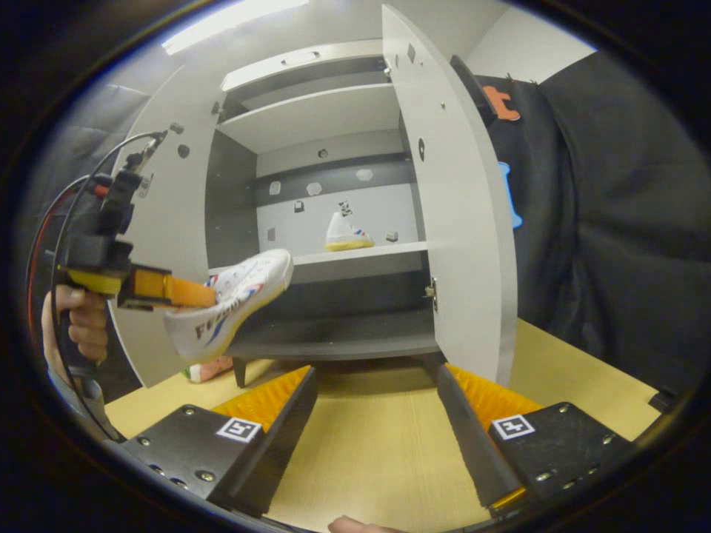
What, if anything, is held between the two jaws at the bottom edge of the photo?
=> Nothing is held between those two jaws.
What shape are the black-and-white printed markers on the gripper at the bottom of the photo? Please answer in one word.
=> Square
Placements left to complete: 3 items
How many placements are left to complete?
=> 3 items
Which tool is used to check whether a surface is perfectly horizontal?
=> A spirit level
Could you tell me how far apart the spot at (390, 176) and the spot at (541, 384) really are?
=> Best guess: 71.0 centimetres.
How far would I have to move to get from the spot at (520, 280) to the spot at (375, 443) in a straight line?
=> Just about 80.0 centimetres.
Compare the depth of the spot at (520, 280) and the spot at (375, 443). Which is farther?
=> My answer is the spot at (520, 280).
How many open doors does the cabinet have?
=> Two doors
What's the camera depth reading for the spot at (327, 366)?
=> 49.0 centimetres, roughly.
